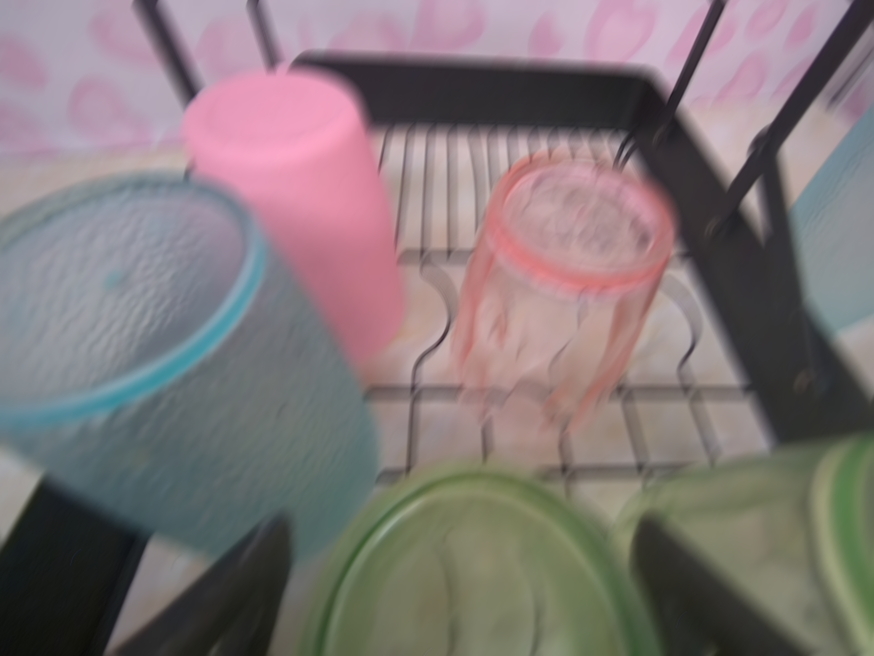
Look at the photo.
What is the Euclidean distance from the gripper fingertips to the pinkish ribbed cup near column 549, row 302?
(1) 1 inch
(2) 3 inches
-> 2
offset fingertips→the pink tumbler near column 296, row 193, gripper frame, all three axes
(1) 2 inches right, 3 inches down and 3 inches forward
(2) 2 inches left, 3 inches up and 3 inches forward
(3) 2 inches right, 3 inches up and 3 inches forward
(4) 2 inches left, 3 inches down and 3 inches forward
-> 2
